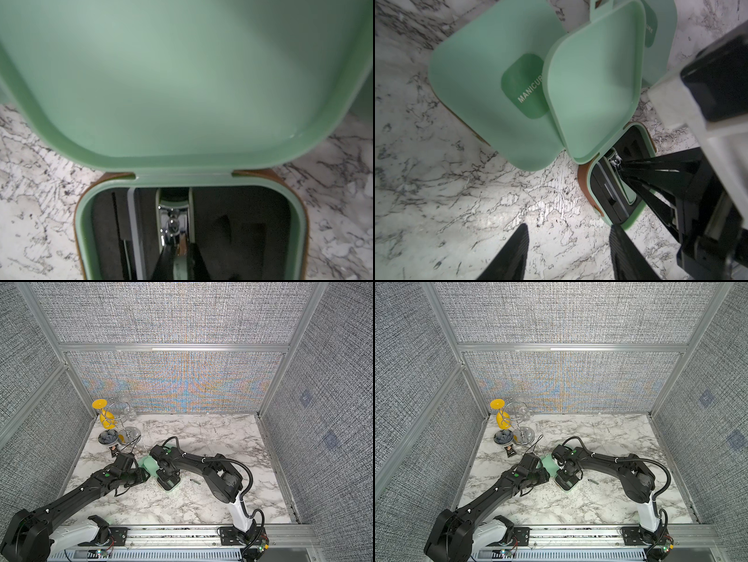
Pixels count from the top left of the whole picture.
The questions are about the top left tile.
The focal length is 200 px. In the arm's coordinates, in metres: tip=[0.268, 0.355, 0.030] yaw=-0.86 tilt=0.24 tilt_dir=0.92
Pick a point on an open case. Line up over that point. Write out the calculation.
Open case: at (87, 233)
Spot straight below the gripper: (182, 256)
Offset right in the image ≈ -0.048 m
Offset up in the image ≈ 0.011 m
Image right, in the arm's axes = (cos(yaw), sin(yaw)) = (cos(-0.86), sin(-0.86)) = (0.652, -0.758)
Image up, in the arm's axes = (-sin(yaw), cos(yaw)) = (0.758, 0.652)
Move = offset right · image right + offset up · image up = -0.048 · (0.652, -0.758) + 0.011 · (0.758, 0.652) = (-0.023, 0.044) m
Goal = tip + move = (0.268, 0.355) + (-0.023, 0.044) = (0.245, 0.399) m
Length of the move = √((-0.023)² + 0.044²) = 0.050 m
Lined up already (within 0.02 m)? 0.050 ≥ 0.02, so no
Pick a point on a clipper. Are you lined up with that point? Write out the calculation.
Clipper: at (174, 224)
Spot straight below the gripper: (182, 256)
Offset right in the image ≈ -0.004 m
Offset up in the image ≈ 0.017 m
Image right, in the arm's axes = (cos(yaw), sin(yaw)) = (cos(-0.86), sin(-0.86)) = (0.652, -0.758)
Image up, in the arm's axes = (-sin(yaw), cos(yaw)) = (0.758, 0.652)
Move = offset right · image right + offset up · image up = -0.004 · (0.652, -0.758) + 0.017 · (0.758, 0.652) = (0.010, 0.014) m
Goal = tip + move = (0.268, 0.355) + (0.010, 0.014) = (0.278, 0.369) m
Length of the move = √(0.010² + 0.014²) = 0.017 m
Lined up (within 0.02 m)? 0.017 < 0.02, so yes
